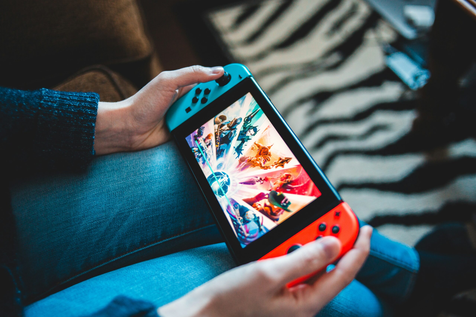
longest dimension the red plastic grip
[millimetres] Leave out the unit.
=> 93
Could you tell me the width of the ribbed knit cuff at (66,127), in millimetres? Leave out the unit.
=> 79
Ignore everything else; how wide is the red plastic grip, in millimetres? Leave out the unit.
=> 38
